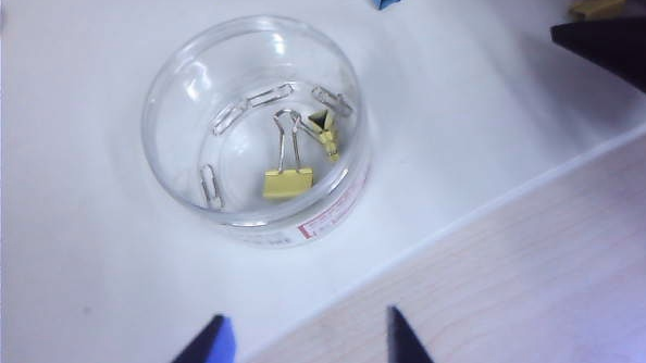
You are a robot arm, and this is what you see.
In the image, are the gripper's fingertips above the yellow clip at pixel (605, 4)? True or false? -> False.
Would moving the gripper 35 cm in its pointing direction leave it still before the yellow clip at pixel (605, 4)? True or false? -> False.
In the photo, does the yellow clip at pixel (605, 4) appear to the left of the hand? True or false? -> False.
